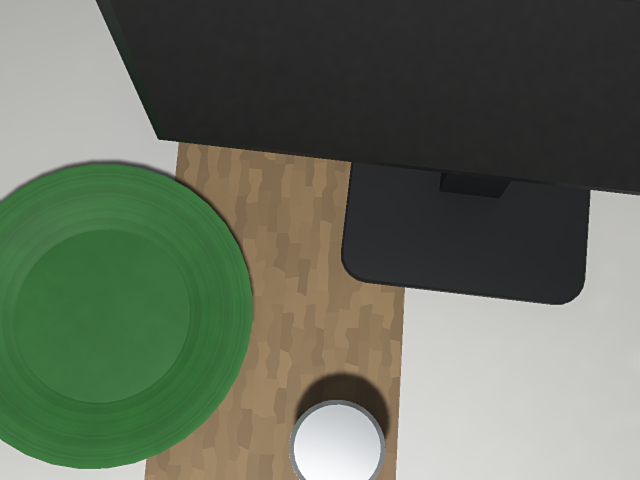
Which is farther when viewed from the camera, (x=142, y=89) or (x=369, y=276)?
(x=369, y=276)

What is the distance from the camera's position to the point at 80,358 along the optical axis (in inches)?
35.52

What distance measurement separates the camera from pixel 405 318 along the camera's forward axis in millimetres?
919

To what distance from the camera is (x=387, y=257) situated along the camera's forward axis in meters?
0.919

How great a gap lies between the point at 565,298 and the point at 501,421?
123 millimetres

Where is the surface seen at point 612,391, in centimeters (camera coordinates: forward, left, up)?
(90.6, -25.8, -13.4)

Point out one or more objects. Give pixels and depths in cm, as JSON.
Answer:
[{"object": "monitor", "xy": [416, 111], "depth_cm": 71.6}, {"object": "plate", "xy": [115, 315], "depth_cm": 91.1}]

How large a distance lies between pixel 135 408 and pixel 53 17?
0.382 meters

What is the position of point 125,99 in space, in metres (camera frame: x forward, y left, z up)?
(0.963, 0.182, 0.132)

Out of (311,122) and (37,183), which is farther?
(37,183)

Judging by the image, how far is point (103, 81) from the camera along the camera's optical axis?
3.172 feet

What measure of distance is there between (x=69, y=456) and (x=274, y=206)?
0.282 metres

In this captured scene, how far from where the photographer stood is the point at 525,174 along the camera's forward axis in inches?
32.43

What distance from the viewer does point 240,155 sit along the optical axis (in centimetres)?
95.0

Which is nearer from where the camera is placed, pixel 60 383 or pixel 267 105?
pixel 267 105

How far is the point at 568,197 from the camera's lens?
93.3 centimetres

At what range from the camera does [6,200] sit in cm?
91.7

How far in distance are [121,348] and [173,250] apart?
0.098 metres
